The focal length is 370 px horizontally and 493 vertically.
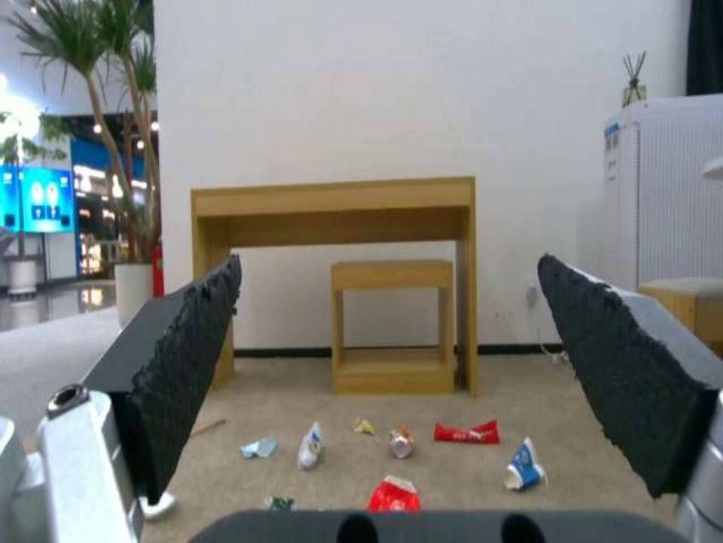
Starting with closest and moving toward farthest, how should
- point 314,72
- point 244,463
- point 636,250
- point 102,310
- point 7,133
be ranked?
point 244,463 → point 636,250 → point 314,72 → point 102,310 → point 7,133

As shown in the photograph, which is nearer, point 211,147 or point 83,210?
point 211,147

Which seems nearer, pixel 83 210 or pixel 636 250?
pixel 636 250

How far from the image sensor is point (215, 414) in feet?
5.038

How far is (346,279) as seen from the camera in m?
1.668

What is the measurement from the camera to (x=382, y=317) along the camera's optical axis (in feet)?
7.309

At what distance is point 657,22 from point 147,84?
3.288 m

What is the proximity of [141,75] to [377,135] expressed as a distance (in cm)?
173.1

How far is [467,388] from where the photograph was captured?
1.678 meters

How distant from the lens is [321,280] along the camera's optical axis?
226.5cm

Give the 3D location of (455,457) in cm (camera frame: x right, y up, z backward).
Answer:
(30.0, -45.4, -117.3)

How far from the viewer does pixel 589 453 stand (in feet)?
3.826

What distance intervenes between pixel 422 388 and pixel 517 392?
0.427m

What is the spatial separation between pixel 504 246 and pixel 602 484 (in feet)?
4.299

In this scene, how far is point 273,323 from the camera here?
7.494ft

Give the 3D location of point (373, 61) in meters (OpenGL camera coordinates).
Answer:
(0.064, 0.937, -2.175)

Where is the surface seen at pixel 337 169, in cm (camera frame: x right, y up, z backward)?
(-15.5, 46.1, -222.0)

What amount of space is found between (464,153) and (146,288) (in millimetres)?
2200

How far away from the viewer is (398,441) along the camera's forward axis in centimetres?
117.3

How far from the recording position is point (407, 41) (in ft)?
7.085

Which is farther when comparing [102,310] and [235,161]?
[102,310]

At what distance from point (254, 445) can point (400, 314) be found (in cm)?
117.0

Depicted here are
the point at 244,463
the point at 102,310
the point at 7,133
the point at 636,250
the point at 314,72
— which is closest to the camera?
the point at 244,463
